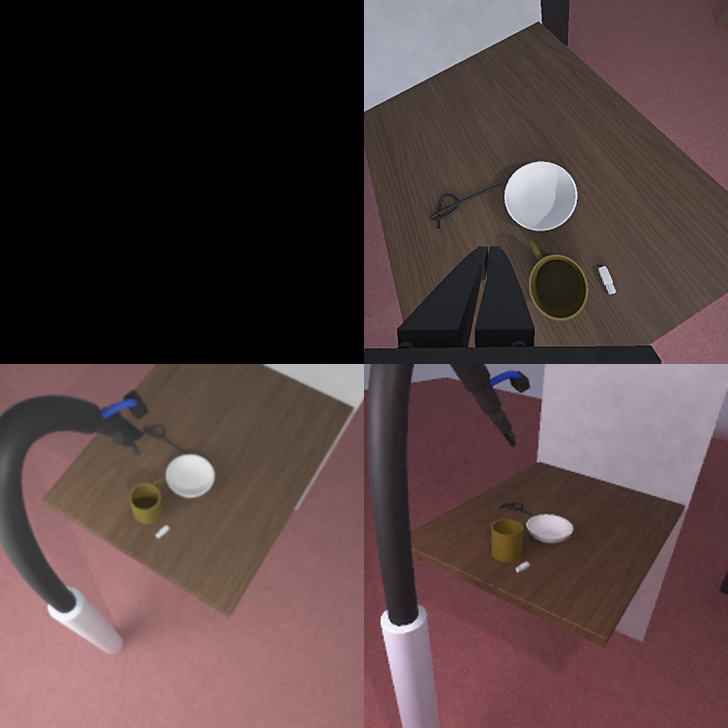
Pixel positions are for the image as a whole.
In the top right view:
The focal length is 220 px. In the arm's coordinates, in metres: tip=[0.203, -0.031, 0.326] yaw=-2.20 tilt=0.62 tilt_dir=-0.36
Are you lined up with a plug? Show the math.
Plug: pixel (606, 279)
Where the gripper would land if lowered vertically: (534, 265)
Error right in the image: about 0.120 m
Error up in the image: about -0.023 m
Image right, in the arm's axes = (cos(yaw), sin(yaw)) = (cos(-2.20), sin(-2.20)) = (-0.589, -0.808)
Image up, in the arm's axes = (-sin(yaw), cos(yaw)) = (0.808, -0.589)
Move = error right * image right + error up * image up = 0.120 * (-0.589, -0.808) + (-0.023) * (0.808, -0.589) = (-0.089, -0.083) m
Target = tip + move = (0.203, -0.031) + (-0.089, -0.083) = (0.114, -0.114) m
Distance to move = sqrt((-0.089)^2 + (-0.083)^2) = 0.122 m
Lined up (within 0.02 m)? 0.122 >= 0.02, so no
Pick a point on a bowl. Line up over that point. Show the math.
Bowl: pixel (541, 196)
Where the gripper would land if lowered vertically: (534, 265)
Error right in the image: about 0.018 m
Error up in the image: about 0.130 m
Image right, in the arm's axes = (cos(yaw), sin(yaw)) = (cos(-2.20), sin(-2.20)) = (-0.589, -0.808)
Image up, in the arm's axes = (-sin(yaw), cos(yaw)) = (0.808, -0.589)
Move = error right * image right + error up * image up = 0.018 * (-0.589, -0.808) + 0.130 * (0.808, -0.589) = (0.094, -0.091) m
Target = tip + move = (0.203, -0.031) + (0.094, -0.091) = (0.297, -0.122) m
Distance to move = sqrt(0.094^2 + (-0.091)^2) = 0.131 m
Already lined up (within 0.02 m)? 0.131 >= 0.02, so no
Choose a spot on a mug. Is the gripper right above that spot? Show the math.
Mug: pixel (557, 286)
Where the gripper would land if lowered vertically: (534, 265)
Error right in the image: about 0.040 m
Error up in the image: about -0.033 m
Image right, in the arm's axes = (cos(yaw), sin(yaw)) = (cos(-2.20), sin(-2.20)) = (-0.589, -0.808)
Image up, in the arm's axes = (-sin(yaw), cos(yaw)) = (0.808, -0.589)
Move = error right * image right + error up * image up = 0.040 * (-0.589, -0.808) + (-0.033) * (0.808, -0.589) = (-0.050, -0.013) m
Target = tip + move = (0.203, -0.031) + (-0.050, -0.013) = (0.153, -0.044) m
Distance to move = sqrt((-0.050)^2 + (-0.013)^2) = 0.052 m
Lined up (within 0.02 m)? 0.052 >= 0.02, so no
